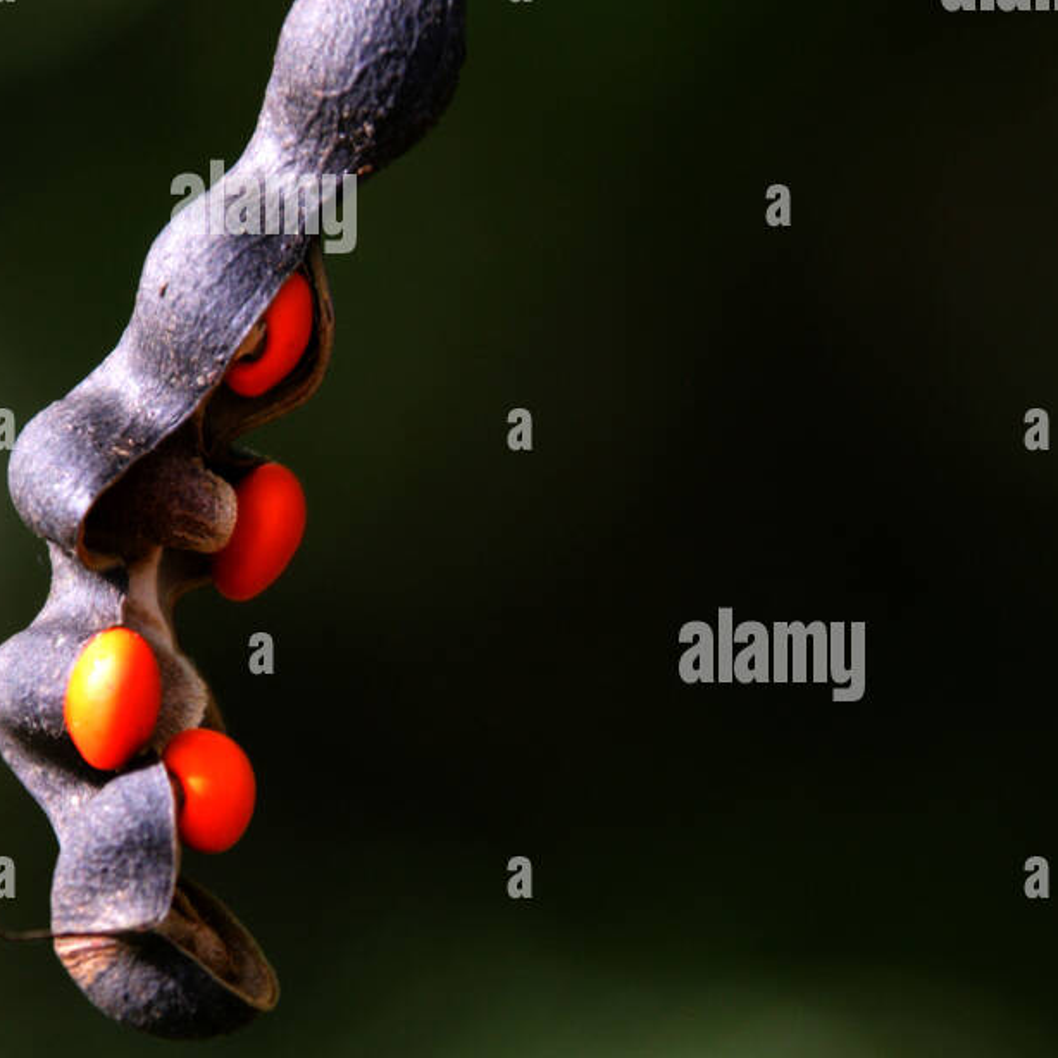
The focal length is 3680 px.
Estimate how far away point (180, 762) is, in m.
0.27
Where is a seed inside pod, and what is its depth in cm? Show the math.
Location: (112, 698)
Opposite edges: (104, 767), (124, 629)
Apparent span = √((124 - 104)² + (767 - 629)²) = 139 px
Actual span ≈ 1.0 cm
Distance = focal length · actual span / apparent span = 3680 · 1.0 / 139 = 26.5 cm
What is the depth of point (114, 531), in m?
0.27
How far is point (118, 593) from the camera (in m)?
0.27
